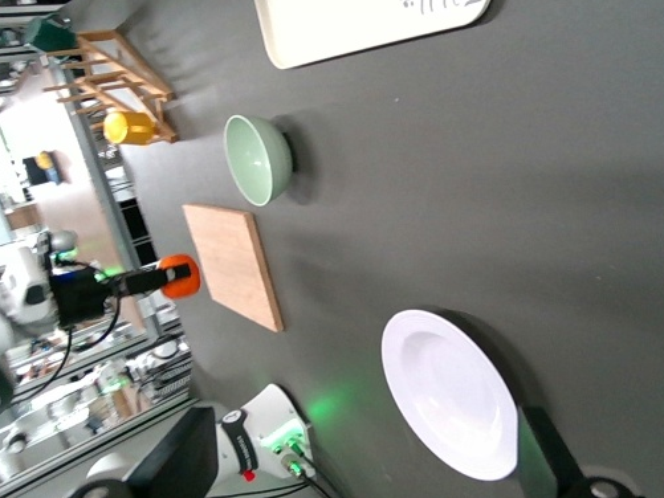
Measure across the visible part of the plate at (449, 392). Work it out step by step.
Physical span ~ 21.7 cm
Edge pixels: (393, 318), (509, 473)
Apparent span = sqrt((509 - 393)**2 + (473 - 318)**2) = 194 px
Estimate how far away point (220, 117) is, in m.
0.882
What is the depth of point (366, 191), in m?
0.640
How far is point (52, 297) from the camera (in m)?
0.659
